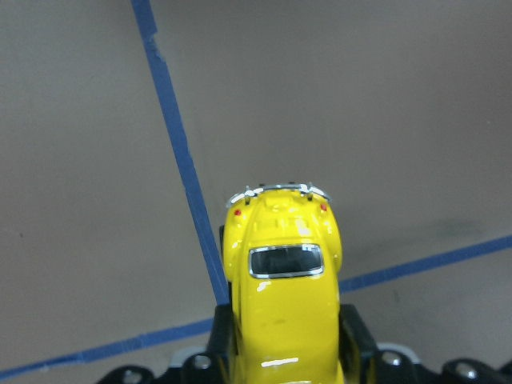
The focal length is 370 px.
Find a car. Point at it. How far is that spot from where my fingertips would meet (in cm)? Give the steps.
Where the fingertips would meet: pixel (284, 326), depth: about 16.0 cm
Car: pixel (282, 239), depth: about 13.7 cm
Ahead = object depth - fingertip depth = 13.7 - 16.0 = -2.3 cm
Right of the fingertips: about -0.3 cm
Down from the fingertips: about -4.0 cm
Straight-line distance = sqrt(ahead^2 + right^2 + down^2) = sqrt((-2.3)^2 + (-0.3)^2 + (-4.0)^2) = 4.6 cm
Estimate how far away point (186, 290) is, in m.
0.252
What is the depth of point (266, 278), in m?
0.134
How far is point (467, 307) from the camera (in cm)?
27.8
